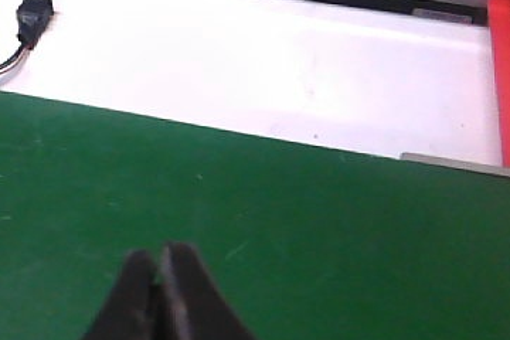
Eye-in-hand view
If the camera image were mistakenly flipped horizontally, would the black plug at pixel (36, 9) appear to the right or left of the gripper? Right
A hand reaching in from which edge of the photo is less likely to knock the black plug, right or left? Right
